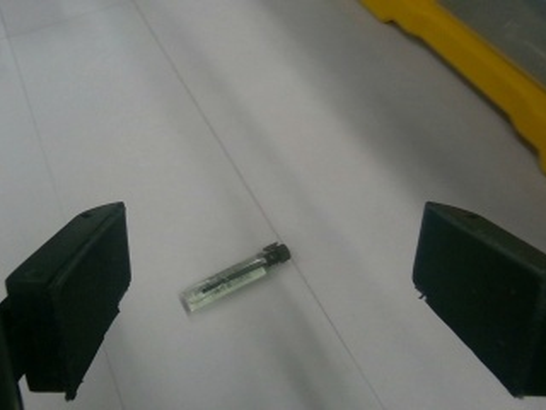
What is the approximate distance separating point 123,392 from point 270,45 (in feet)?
0.733

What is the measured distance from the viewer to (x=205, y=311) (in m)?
0.164

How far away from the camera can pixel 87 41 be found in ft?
0.802

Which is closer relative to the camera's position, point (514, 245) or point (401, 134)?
point (514, 245)

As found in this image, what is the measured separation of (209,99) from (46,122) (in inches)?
3.85

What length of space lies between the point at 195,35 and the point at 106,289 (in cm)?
22.4

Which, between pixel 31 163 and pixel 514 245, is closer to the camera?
pixel 514 245

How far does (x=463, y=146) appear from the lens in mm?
221

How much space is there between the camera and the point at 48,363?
6.2 cm

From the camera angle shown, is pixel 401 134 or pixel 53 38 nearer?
pixel 401 134

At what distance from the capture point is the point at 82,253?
6.9cm

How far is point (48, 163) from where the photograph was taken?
19.5cm

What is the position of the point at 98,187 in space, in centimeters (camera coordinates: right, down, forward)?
(-9.4, -1.0, 19.1)

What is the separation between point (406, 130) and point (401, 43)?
0.077m

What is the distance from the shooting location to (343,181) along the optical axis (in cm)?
20.4

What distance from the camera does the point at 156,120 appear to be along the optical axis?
0.708 ft

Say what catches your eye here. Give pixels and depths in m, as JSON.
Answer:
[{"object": "vial", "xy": [236, 277], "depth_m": 0.166}]

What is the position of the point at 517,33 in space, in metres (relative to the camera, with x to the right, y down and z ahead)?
(0.130, -0.092, 0.211)
